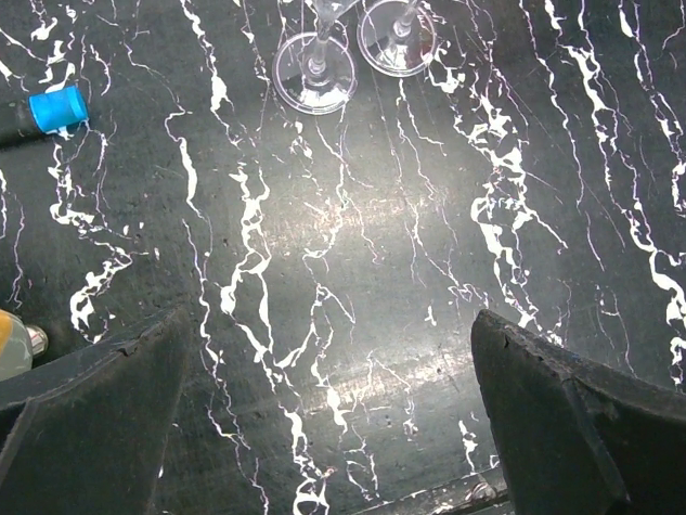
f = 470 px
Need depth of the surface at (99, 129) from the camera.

351 millimeters

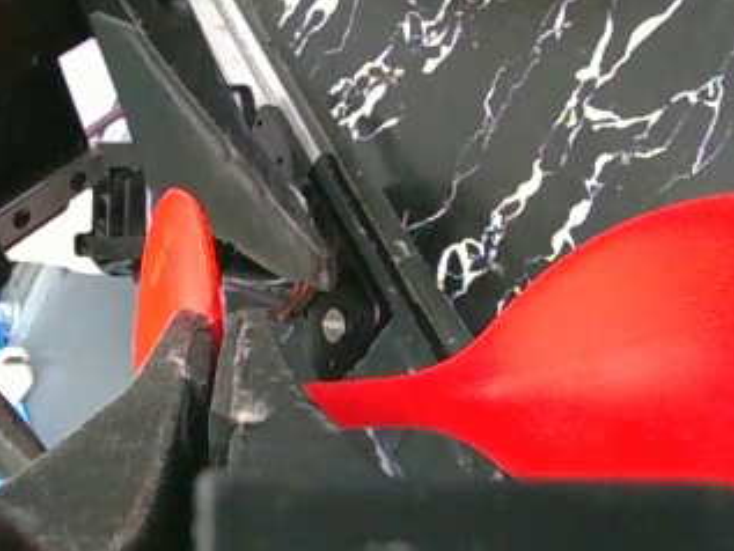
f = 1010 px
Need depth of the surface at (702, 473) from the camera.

179 millimeters

